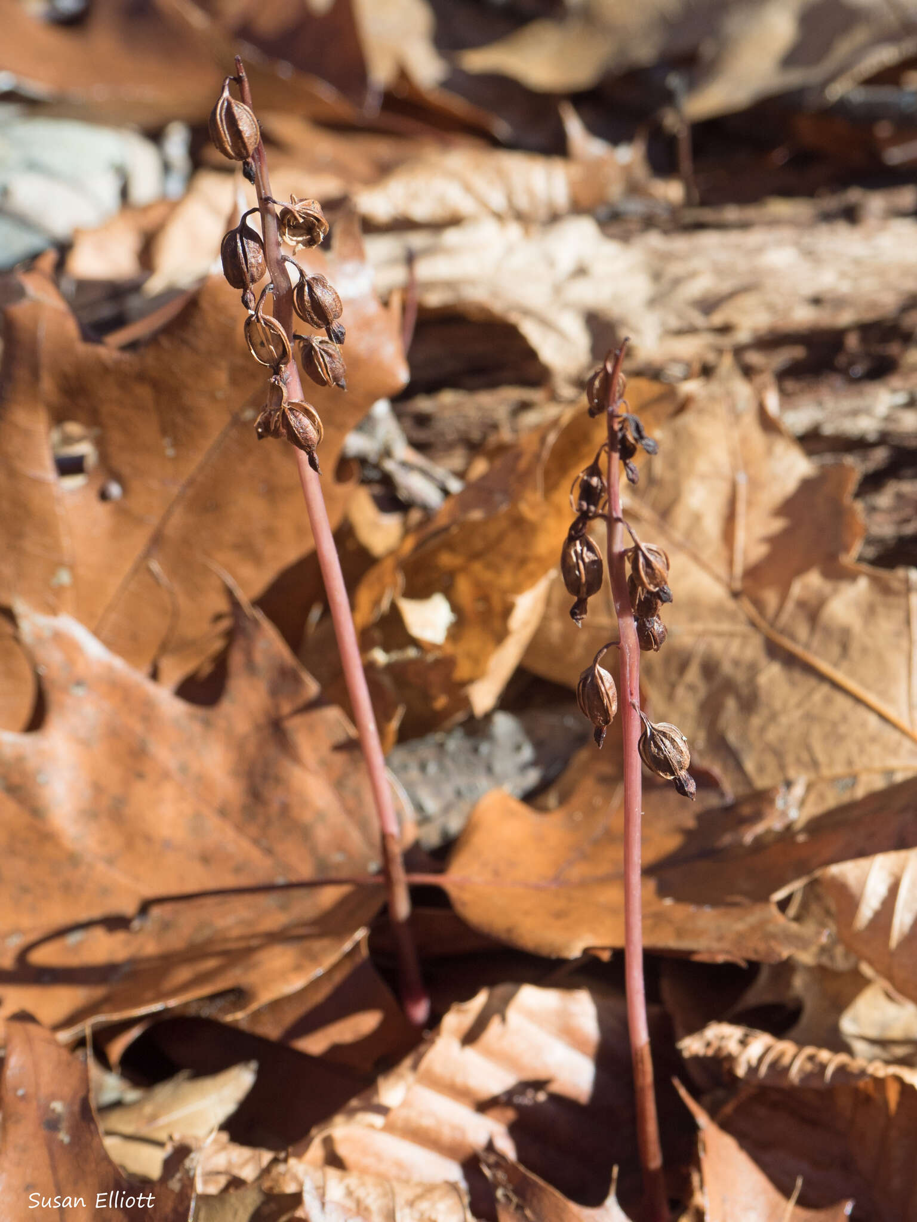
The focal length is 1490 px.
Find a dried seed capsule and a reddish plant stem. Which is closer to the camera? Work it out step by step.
Dried seed capsule: at (581, 567), depth ≈ 14.4 cm
Reddish plant stem: at (339, 614), depth ≈ 16.8 cm
Depths: 14.4 < 16.8
Closer to the camera: dried seed capsule
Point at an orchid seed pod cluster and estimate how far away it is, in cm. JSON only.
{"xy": [637, 576], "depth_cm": 14.2}
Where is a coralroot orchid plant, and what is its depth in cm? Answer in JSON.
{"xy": [306, 431], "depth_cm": 14.7}
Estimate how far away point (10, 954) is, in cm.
20.0
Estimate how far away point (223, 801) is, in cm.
20.7
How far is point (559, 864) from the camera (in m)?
0.204
